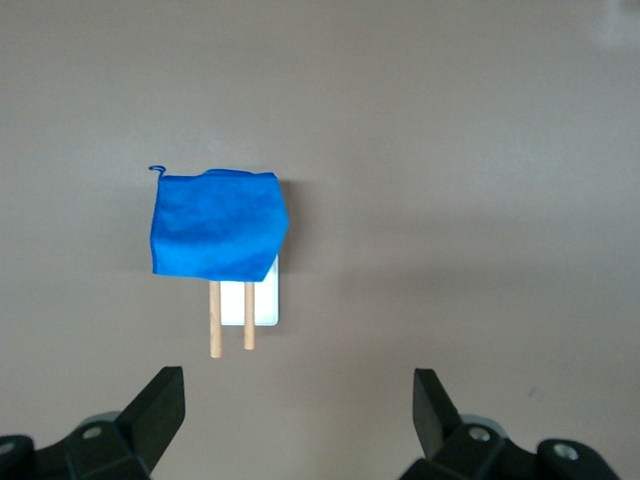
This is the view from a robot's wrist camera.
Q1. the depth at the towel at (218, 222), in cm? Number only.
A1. 47.9

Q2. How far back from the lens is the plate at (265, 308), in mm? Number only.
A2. 646

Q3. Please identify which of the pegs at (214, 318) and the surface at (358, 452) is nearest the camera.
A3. pegs at (214, 318)

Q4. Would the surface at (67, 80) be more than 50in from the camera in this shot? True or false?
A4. false

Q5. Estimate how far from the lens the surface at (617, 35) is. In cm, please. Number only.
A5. 61.1

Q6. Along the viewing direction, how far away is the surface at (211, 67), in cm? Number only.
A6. 60.6

